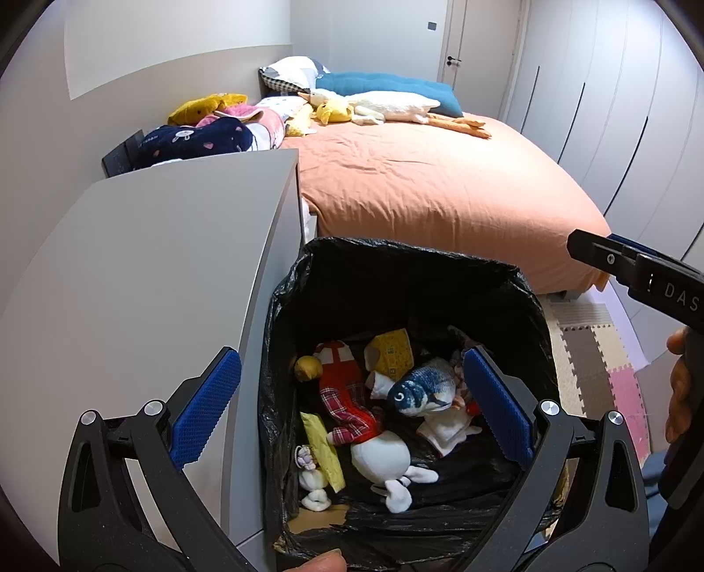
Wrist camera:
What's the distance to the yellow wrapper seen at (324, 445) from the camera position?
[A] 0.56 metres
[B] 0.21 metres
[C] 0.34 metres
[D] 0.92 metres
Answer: C
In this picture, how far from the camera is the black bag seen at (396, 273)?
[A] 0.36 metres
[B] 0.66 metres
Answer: A
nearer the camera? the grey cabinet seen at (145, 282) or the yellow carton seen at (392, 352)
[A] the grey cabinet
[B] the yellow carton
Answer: A
